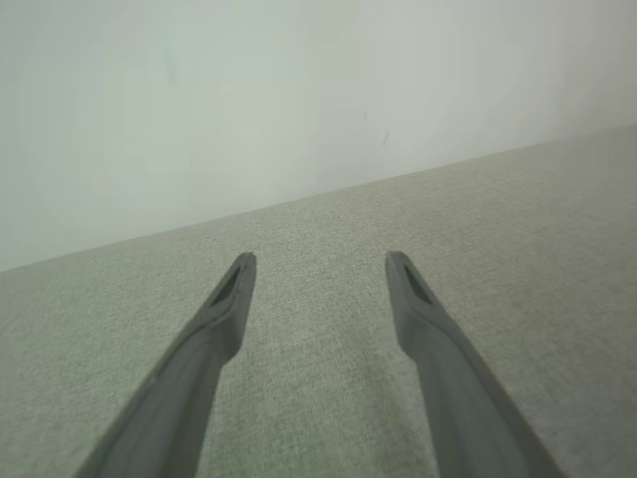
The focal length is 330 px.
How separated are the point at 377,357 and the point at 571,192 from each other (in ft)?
0.71

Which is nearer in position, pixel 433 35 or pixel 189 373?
pixel 189 373

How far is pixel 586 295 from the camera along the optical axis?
0.15 metres

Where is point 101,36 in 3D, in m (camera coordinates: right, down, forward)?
(-0.246, -0.230, 0.362)

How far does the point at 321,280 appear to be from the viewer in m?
0.19

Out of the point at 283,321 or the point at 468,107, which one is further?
the point at 468,107

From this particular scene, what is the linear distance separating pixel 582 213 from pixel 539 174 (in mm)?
76

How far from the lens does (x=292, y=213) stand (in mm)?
278

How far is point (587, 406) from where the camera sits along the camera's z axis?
112 mm

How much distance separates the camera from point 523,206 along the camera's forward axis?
235mm

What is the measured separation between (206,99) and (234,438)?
16.16 inches

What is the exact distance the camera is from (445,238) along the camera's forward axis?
0.21 metres

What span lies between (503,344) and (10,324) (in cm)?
29.3

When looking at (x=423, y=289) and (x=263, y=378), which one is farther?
(x=263, y=378)

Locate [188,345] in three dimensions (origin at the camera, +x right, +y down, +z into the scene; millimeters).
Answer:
(-31, 25, 75)

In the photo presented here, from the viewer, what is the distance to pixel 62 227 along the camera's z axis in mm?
436

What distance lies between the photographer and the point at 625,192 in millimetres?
236
